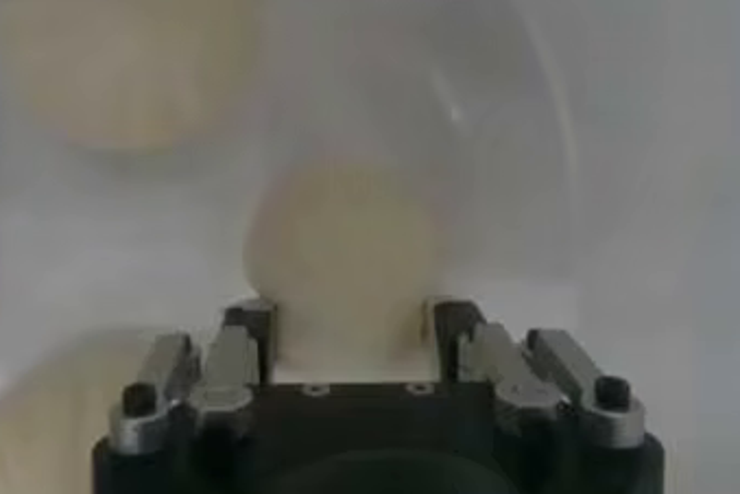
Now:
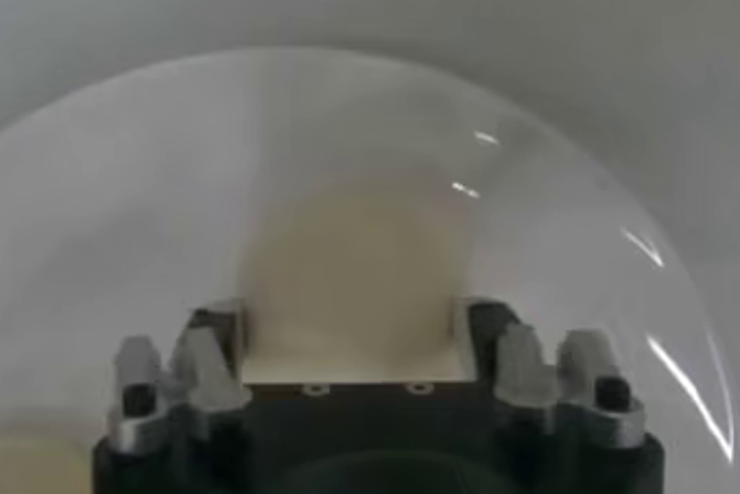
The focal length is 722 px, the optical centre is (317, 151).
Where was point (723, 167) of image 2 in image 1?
out of view
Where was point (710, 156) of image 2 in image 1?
out of view
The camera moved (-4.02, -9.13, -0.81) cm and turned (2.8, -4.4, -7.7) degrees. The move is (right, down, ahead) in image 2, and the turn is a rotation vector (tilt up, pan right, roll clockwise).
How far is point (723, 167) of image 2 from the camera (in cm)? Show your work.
Same point in image 1: out of view, so can't triangulate
Estimated depth ≈ 26.3 cm
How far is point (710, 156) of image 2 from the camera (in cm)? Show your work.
Same point in image 1: out of view, so can't triangulate
Estimated depth ≈ 26.2 cm
